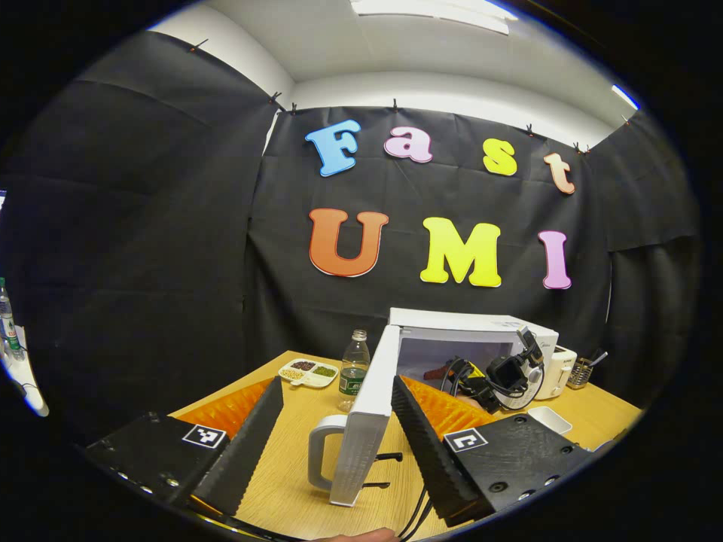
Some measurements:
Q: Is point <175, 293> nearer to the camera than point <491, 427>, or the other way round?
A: point <491, 427>
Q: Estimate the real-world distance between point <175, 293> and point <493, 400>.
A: 889 millimetres
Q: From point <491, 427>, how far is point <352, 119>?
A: 1282 millimetres
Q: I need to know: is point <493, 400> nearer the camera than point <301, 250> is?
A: yes
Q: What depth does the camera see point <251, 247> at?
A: 881 millimetres
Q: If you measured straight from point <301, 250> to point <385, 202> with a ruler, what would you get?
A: 394 millimetres
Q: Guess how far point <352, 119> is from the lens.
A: 961 millimetres
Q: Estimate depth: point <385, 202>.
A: 916 millimetres
